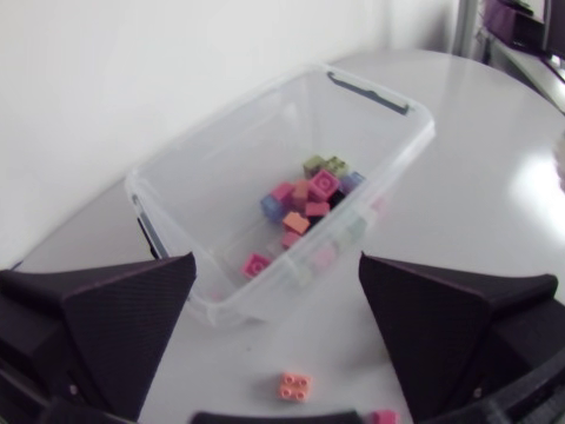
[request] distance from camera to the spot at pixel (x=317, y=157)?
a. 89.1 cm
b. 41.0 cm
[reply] b
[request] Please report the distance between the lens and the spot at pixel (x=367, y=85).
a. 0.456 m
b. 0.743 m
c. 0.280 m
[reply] c
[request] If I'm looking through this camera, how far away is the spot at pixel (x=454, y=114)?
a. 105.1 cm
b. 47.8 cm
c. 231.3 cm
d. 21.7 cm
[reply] b
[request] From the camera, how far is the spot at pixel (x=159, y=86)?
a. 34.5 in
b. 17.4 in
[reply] b
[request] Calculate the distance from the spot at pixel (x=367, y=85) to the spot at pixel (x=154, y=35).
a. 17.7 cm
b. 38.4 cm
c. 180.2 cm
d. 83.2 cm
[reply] b
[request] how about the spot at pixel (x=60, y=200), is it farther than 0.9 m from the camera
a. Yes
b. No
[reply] b
